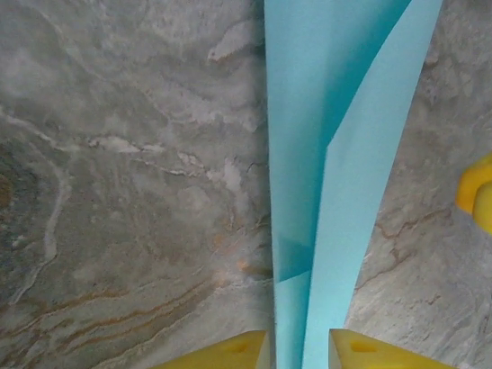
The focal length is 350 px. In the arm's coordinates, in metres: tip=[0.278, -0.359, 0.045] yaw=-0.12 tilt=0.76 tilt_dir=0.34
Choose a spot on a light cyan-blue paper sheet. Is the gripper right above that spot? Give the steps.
Light cyan-blue paper sheet: pixel (344, 58)
Spot straight below the gripper: (240, 315)
Gap right in the image ~ 0.040 m
Gap up in the image ~ 0.084 m
Image right, in the arm's axes = (cos(yaw), sin(yaw)) = (cos(-0.12), sin(-0.12)) = (0.993, -0.120)
Image up, in the arm's axes = (-sin(yaw), cos(yaw)) = (0.120, 0.993)
Move = gap right * image right + gap up * image up = 0.040 * (0.993, -0.120) + 0.084 * (0.120, 0.993) = (0.050, 0.079) m
Goal = tip + move = (0.278, -0.359) + (0.050, 0.079) = (0.328, -0.280) m
Length of the move = sqrt(0.050**2 + 0.079**2) = 0.093 m
Lined up (within 0.02 m)? 0.093 >= 0.02, so no
